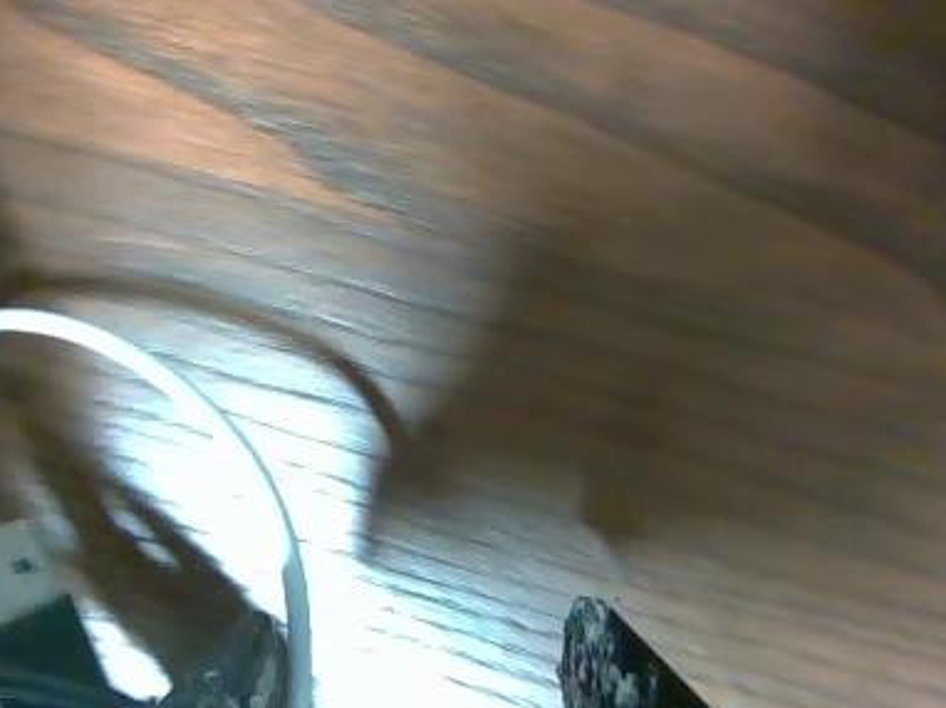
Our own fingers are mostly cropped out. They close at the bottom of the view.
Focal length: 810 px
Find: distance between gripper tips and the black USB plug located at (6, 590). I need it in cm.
7.0 cm

